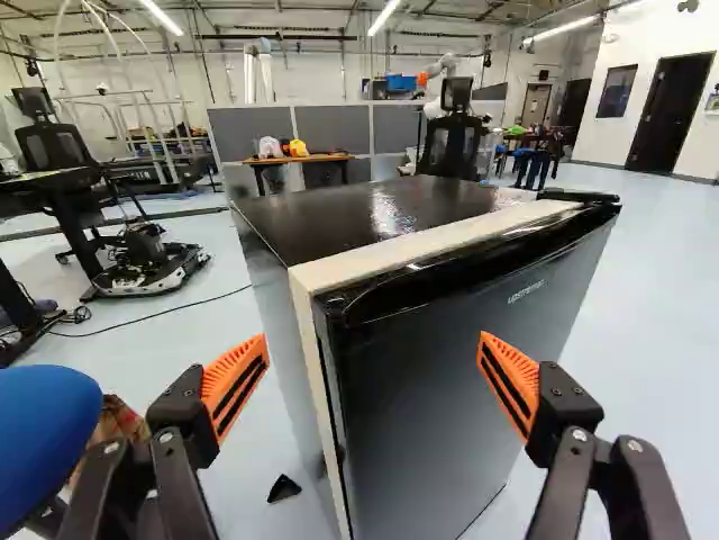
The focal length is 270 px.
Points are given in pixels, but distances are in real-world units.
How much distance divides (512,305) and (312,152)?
3017mm

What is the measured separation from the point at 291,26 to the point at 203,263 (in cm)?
558.2

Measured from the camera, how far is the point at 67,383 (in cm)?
37.2

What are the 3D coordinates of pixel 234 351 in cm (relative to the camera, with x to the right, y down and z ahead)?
(-7.7, 4.0, 15.2)

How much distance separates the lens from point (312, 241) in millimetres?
281

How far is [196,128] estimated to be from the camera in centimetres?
495.3

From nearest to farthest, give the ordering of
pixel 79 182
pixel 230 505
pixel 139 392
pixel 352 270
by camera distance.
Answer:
pixel 352 270 → pixel 230 505 → pixel 139 392 → pixel 79 182

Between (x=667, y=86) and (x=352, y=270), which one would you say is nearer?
(x=352, y=270)

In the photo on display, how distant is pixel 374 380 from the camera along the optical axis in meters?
0.213

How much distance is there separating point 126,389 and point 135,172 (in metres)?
4.318

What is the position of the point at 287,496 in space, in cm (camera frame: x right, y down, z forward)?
(-23.4, 60.9, 75.0)

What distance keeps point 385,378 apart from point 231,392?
0.119 m

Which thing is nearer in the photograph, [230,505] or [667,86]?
[230,505]

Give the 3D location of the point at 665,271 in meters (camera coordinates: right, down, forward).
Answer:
(2.076, -0.062, 1.836)

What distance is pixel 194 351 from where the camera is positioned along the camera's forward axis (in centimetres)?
127.3

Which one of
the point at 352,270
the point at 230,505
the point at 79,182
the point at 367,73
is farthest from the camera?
the point at 367,73

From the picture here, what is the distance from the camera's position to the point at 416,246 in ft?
0.839

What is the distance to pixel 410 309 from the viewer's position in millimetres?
202

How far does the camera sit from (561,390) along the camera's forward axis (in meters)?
0.116

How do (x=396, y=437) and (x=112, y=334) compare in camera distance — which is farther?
(x=112, y=334)

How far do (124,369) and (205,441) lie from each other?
1.512m

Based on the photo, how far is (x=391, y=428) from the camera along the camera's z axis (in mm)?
258
